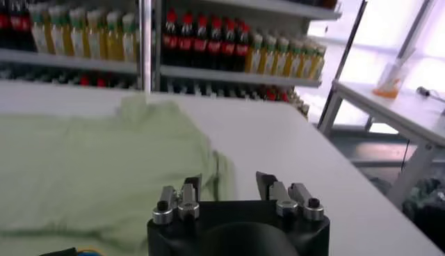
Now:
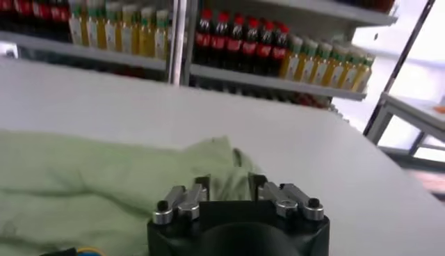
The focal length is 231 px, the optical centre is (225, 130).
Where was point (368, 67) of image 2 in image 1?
[321, 57]
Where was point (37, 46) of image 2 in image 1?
[2, 58]
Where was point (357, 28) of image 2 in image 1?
[311, 22]
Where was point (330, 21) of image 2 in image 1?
[287, 16]
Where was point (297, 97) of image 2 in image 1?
[263, 87]
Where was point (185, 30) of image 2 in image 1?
[152, 32]
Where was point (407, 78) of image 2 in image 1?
[358, 63]
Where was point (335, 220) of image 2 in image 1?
hidden
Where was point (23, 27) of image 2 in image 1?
out of view
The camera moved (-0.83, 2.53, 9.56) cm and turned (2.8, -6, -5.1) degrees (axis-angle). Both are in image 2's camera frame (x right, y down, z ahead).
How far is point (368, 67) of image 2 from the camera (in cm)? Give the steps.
Match in image 1: (321, 57)
Lens distortion: small
With the camera's turn undone = (321, 57) rotated by (-2.8, 6, 5.1) degrees = (355, 76)
Parallax in x = 355 − 368 = -13 px
Pixels from centre = 355 − 225 = 130 px
Depth = (focal length × move right − pixels from centre × move ahead) ÷ parallax = (231 × (-0.83) − 130 × 9.56) ÷ (-13) = (-191.73 − 1242.8) ÷ (-13) = -1434.53 ÷ (-13) = 110.3 cm
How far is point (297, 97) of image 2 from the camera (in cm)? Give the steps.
Match in image 1: (263, 87)
Lens distortion: small
With the camera's turn undone = (263, 87) rotated by (-2.8, 6, 5.1) degrees = (291, 102)
Parallax in x = 291 − 297 = -6 px, too small to triangulate
Depth by eye ≈ 134.2 cm
